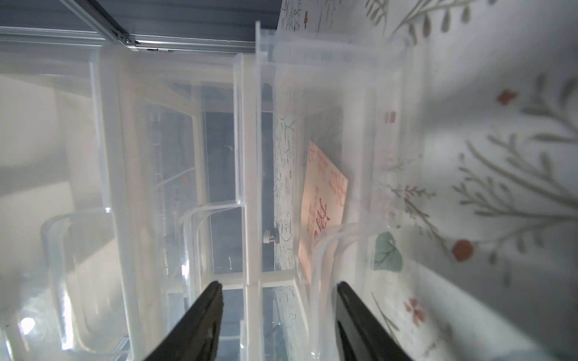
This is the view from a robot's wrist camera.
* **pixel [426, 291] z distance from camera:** 8 cm
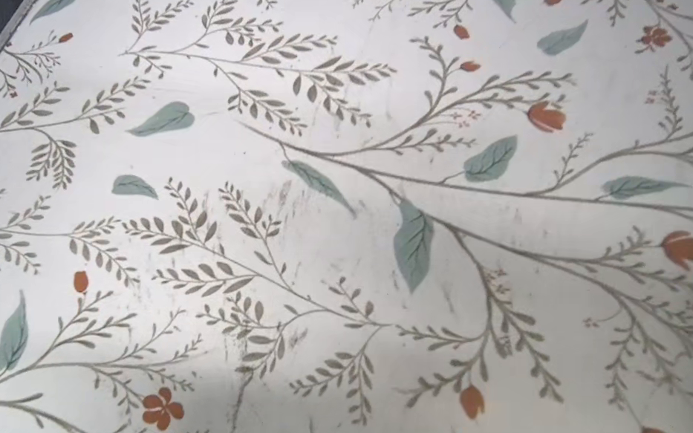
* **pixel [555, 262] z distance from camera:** 21 cm
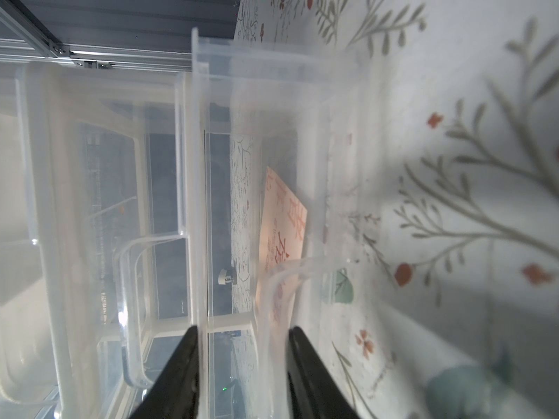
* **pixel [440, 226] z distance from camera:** 7 cm
